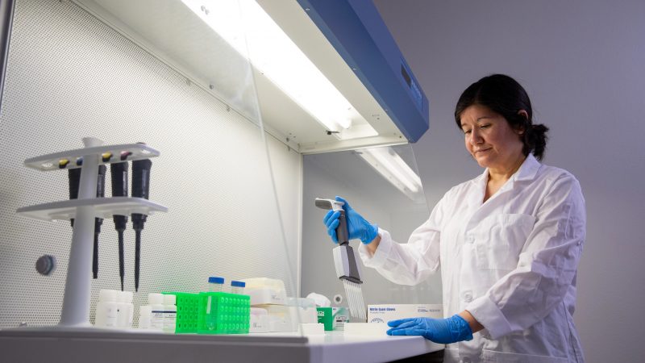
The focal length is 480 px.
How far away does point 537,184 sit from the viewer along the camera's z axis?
151cm

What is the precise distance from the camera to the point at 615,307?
7.22 feet

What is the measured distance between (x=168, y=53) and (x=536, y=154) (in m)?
1.27

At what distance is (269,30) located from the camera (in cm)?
116

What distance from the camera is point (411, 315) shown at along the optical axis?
156 cm

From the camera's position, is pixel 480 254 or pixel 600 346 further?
pixel 600 346

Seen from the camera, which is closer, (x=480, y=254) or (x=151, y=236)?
(x=151, y=236)

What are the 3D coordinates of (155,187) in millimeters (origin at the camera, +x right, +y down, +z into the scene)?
(-352, 13, 1001)

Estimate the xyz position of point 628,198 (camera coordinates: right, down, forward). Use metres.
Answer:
(1.46, 0.08, 2.28)

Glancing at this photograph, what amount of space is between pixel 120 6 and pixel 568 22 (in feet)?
7.94

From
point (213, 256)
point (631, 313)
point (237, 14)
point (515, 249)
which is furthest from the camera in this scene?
point (631, 313)

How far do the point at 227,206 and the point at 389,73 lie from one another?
2.13 feet

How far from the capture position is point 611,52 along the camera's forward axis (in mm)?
2475

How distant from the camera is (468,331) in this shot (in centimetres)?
123

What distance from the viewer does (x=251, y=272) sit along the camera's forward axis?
3.65ft

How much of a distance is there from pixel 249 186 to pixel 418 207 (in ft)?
3.52

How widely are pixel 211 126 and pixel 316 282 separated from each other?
0.84 m

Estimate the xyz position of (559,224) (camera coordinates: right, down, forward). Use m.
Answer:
(0.67, 0.12, 1.35)

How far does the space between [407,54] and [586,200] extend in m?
1.32

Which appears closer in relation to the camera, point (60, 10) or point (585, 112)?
point (60, 10)

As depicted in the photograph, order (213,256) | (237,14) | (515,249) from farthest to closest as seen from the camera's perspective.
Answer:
(515,249) → (213,256) → (237,14)

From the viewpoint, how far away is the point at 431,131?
276 centimetres

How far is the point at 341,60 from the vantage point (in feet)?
4.03
